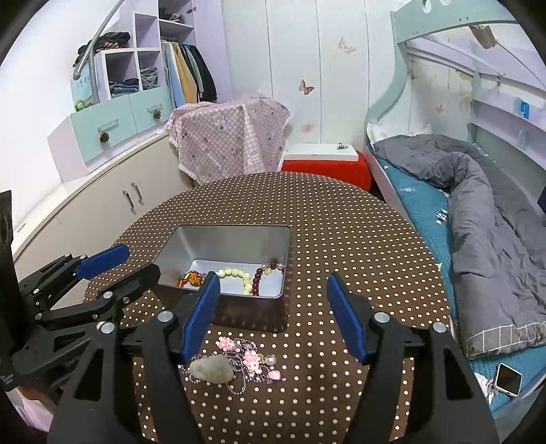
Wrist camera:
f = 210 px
farther from camera: the point at (372, 289) or the point at (128, 348)?
The point at (372, 289), I'd say.

What is the depth value of the beige cabinet seen at (112, 202), in mm?
701 mm.

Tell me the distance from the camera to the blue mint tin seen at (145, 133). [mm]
I don't see a blue mint tin.

Tell me if the silver metal tin seen at (177, 239) is beyond 130 mm from the camera. Yes or no?
yes

Does the photo show a round table? Yes or no?
yes

